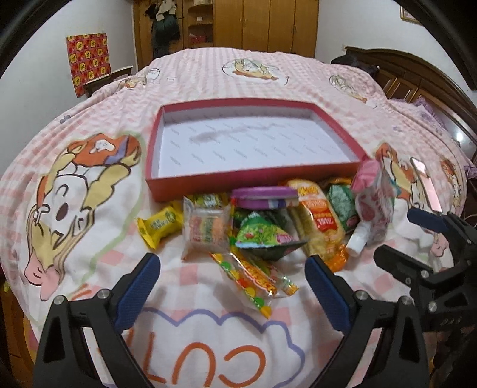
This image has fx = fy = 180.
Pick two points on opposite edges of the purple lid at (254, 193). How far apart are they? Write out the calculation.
Real size ≈ 5.4 cm
Edge pixels: (231, 194), (297, 192)
Apparent size = √((297 − 231)² + (194 − 192)²) = 66 px
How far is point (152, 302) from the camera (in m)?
0.102
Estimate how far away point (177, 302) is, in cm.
10.6
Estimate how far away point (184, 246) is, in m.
0.135
